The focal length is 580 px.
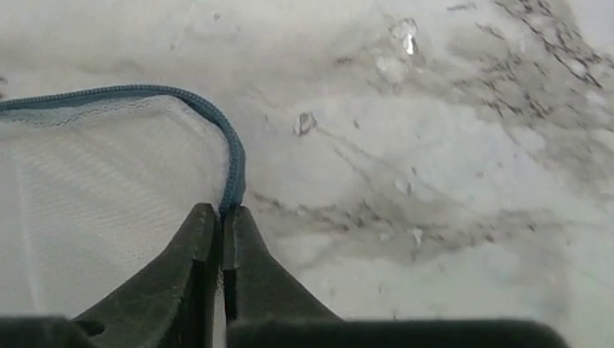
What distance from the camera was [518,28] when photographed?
7.91 inches

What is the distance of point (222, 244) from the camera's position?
4.76 inches

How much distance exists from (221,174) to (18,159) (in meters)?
0.07

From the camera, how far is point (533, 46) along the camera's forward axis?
20.3 cm

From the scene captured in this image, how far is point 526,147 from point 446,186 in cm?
3.1

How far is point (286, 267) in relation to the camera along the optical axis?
8.41 inches

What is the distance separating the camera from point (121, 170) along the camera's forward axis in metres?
0.20

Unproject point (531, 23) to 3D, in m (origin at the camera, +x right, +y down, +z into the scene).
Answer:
(0.075, -0.051, 0.201)

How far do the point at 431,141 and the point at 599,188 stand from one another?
64mm

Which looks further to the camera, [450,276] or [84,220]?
[450,276]

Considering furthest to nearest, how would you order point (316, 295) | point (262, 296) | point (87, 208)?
1. point (316, 295)
2. point (87, 208)
3. point (262, 296)

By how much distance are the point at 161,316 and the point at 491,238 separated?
0.17 meters

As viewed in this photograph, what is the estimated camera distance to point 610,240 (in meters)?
0.22

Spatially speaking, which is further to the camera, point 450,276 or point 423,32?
point 450,276

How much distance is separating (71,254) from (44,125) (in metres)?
0.05

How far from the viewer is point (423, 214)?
214 millimetres

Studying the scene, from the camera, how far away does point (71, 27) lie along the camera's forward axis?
7.31 inches

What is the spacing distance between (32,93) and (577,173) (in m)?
0.19

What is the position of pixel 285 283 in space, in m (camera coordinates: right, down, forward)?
(-0.004, 0.017, 0.094)

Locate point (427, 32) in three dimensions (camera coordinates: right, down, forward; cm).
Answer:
(4.0, -4.8, 19.8)

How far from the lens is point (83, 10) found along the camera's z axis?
185 mm

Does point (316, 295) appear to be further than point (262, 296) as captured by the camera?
Yes

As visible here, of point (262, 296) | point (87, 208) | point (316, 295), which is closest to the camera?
point (262, 296)
